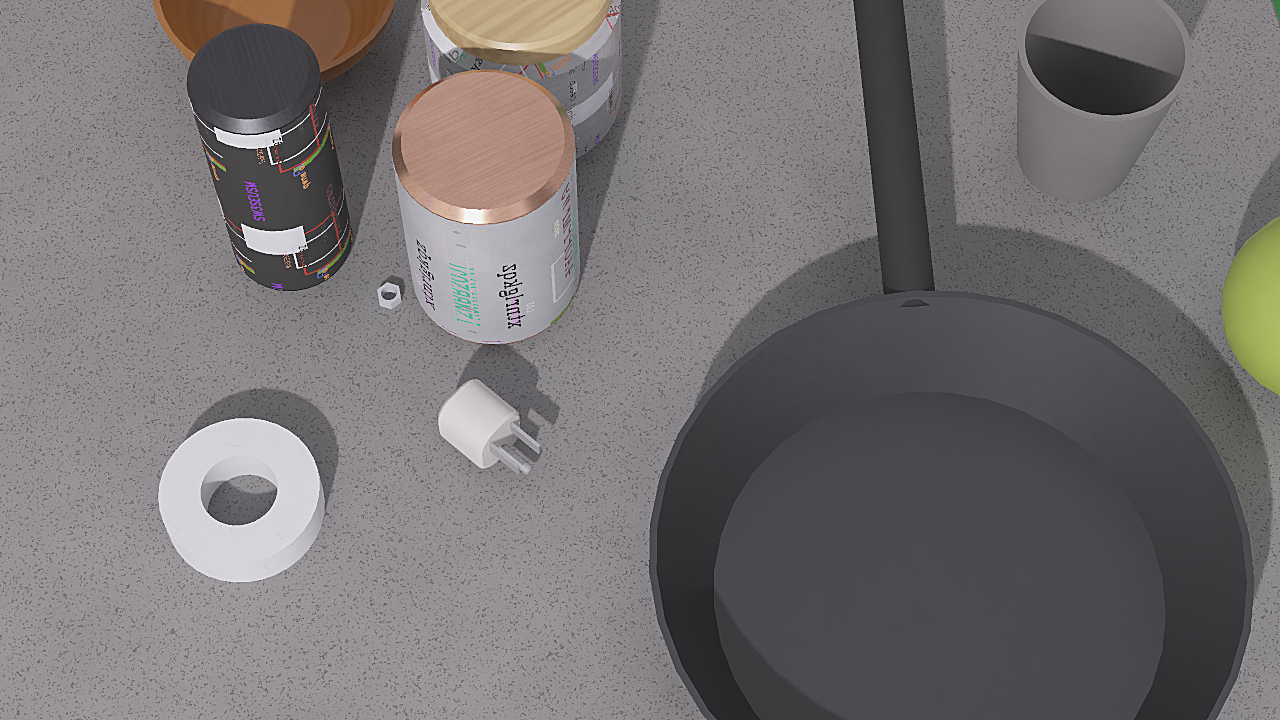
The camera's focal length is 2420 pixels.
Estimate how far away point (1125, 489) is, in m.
1.018
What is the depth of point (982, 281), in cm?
107.1
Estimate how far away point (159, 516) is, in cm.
101.7
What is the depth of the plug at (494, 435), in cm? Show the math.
Actual size: about 4.7 cm
Opposite edges: (448, 398), (533, 468)
Apparent size = sqrt((533 - 448)^2 + (468 - 398)^2) = 110 px
Depth = focal length * actual size / apparent size = 2420 * 4.7 / 110 = 103.4 cm
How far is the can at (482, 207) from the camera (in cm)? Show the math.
Actual size: about 7.1 cm
Opposite edges: (401, 212), (576, 202)
Apparent size = sqrt((576 - 401)^2 + (212 - 202)^2) = 175 px
Depth = focal length * actual size / apparent size = 2420 * 7.1 / 175 = 98.2 cm
